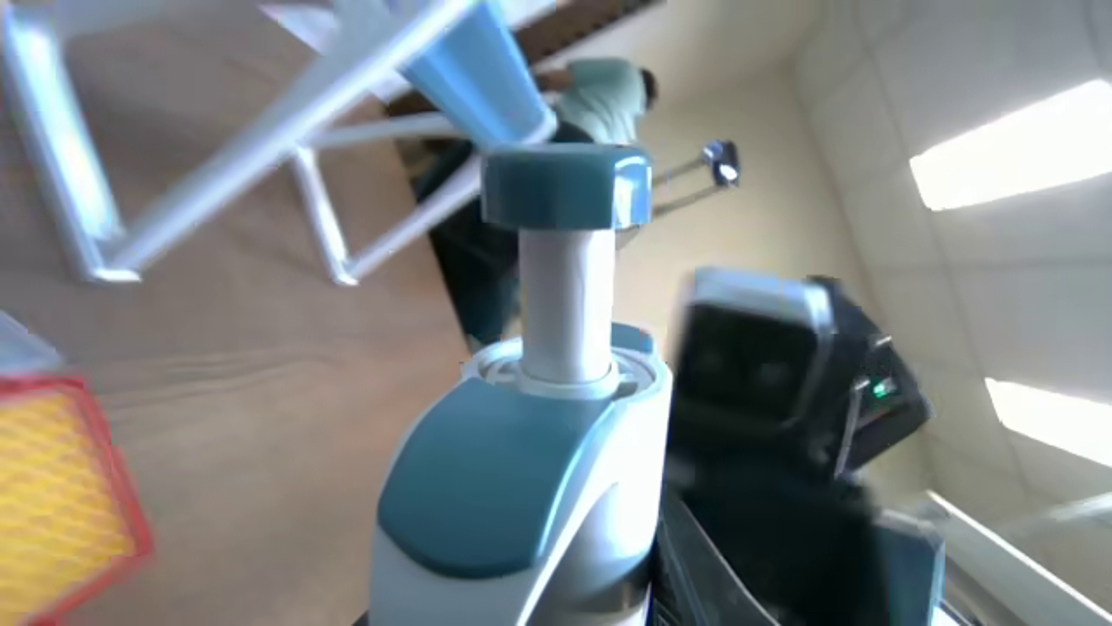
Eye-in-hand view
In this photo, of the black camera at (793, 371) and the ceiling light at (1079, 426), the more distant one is the ceiling light.
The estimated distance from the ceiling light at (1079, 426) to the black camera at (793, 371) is 4.20 m.
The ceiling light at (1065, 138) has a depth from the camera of 2.56 m.
